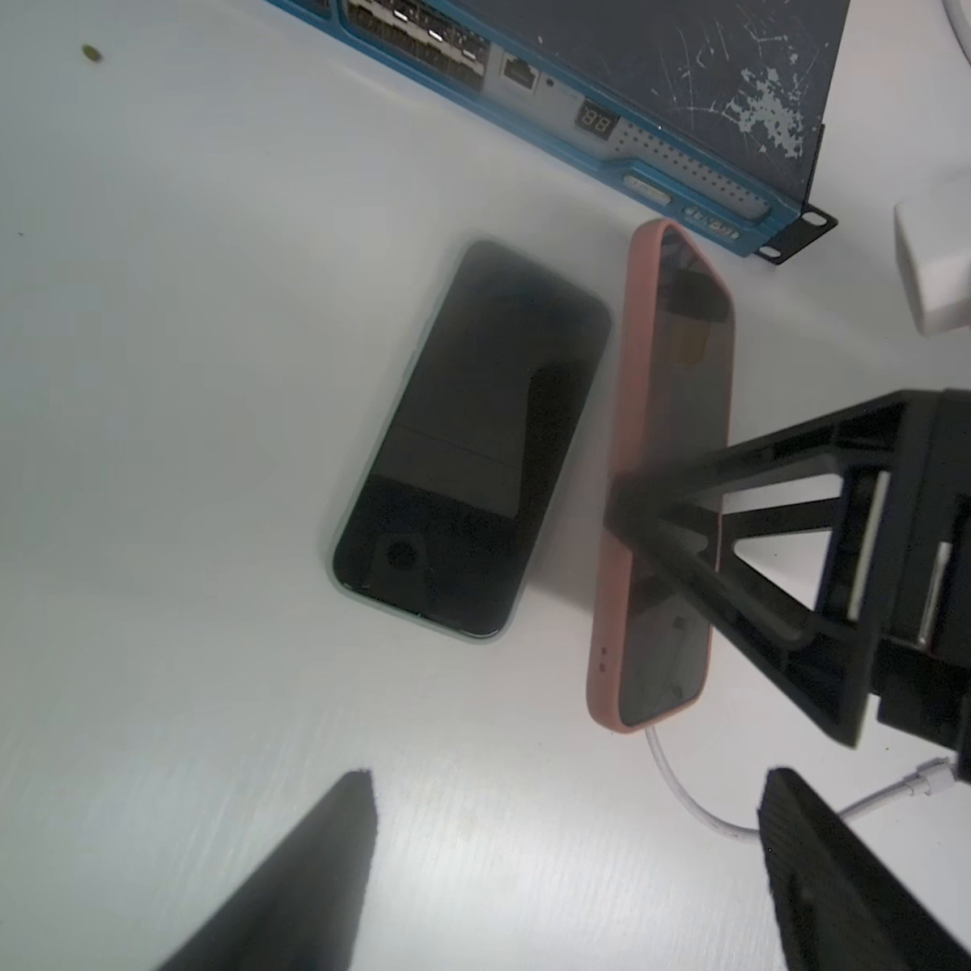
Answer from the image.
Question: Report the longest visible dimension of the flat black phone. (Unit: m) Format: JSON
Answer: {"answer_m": 0.148}

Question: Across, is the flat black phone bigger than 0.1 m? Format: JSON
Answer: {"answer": false}

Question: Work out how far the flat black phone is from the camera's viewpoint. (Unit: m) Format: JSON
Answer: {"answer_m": 0.217}

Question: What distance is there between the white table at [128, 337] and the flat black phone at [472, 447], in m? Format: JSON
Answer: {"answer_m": 0.126}

